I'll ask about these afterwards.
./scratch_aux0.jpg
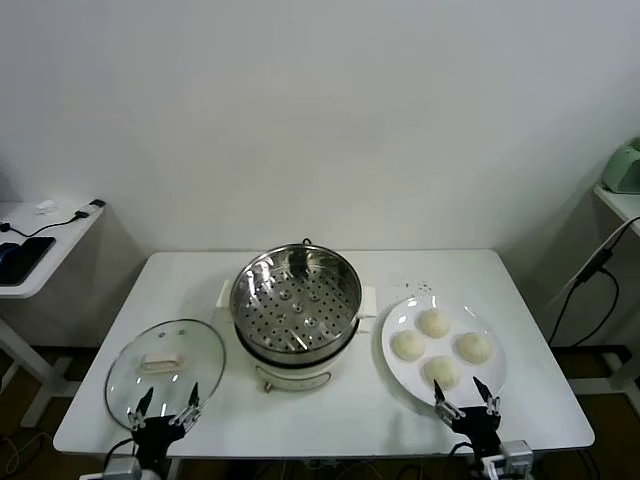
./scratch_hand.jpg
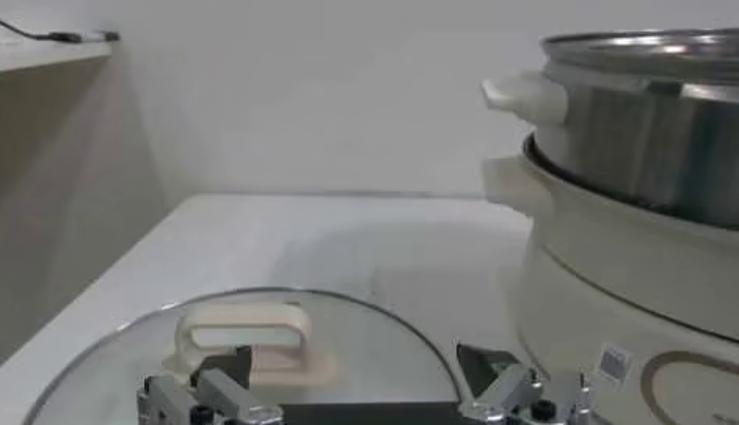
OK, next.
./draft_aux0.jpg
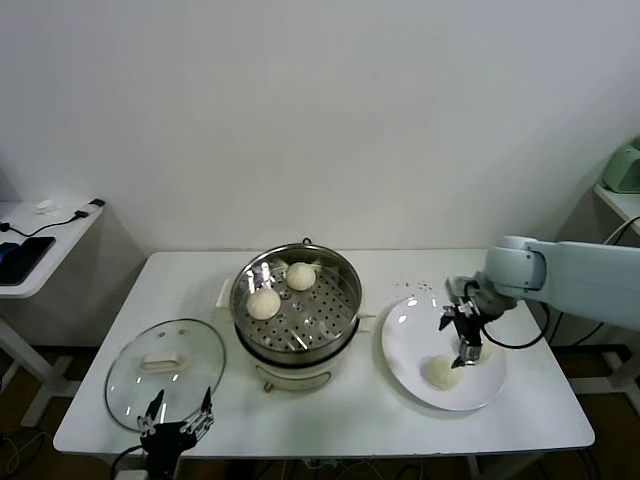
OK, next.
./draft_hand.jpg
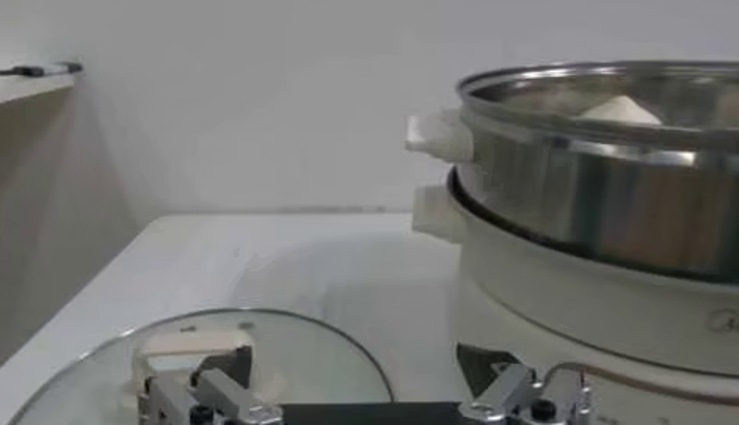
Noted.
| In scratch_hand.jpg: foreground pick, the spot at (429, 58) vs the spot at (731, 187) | spot at (731, 187) |
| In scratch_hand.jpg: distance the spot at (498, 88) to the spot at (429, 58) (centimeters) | 33.5 |
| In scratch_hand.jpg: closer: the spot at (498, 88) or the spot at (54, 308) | spot at (498, 88) |
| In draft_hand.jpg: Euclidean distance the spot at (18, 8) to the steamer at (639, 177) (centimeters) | 75.7 |
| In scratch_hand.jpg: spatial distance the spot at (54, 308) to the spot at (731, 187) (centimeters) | 89.7 |
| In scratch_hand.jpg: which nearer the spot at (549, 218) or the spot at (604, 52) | spot at (604, 52) |
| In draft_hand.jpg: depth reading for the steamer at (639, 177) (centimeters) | 25.6 |
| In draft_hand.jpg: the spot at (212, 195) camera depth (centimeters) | 73.9 |
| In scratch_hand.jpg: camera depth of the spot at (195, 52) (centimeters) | 66.1 |
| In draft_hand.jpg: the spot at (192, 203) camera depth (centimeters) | 74.4 |
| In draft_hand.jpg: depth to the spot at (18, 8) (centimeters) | 65.2 |
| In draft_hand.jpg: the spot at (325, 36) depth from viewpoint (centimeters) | 66.4 |
